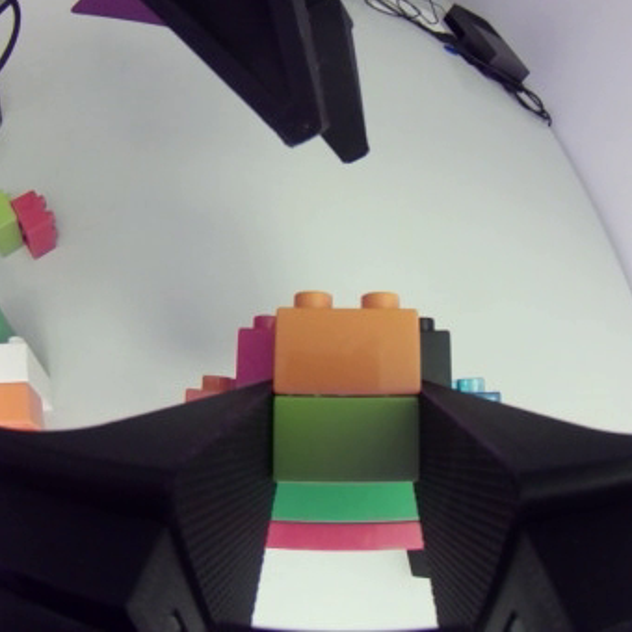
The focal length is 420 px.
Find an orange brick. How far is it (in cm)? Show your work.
Pixel: (344, 350)
Opposite edges: (276, 343), (419, 343)
Size in pixels = 419 − 276 = 143 px
Actual size ≈ 3.2 cm
Distance from the camera = focal length × actual size ÷ size in pixels = 420 × 3.2 ÷ 143 = 9.4 cm
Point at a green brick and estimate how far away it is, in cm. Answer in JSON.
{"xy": [344, 437], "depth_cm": 8.8}
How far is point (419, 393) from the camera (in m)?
0.090
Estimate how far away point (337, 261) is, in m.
0.347
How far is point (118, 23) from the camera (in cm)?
37.6
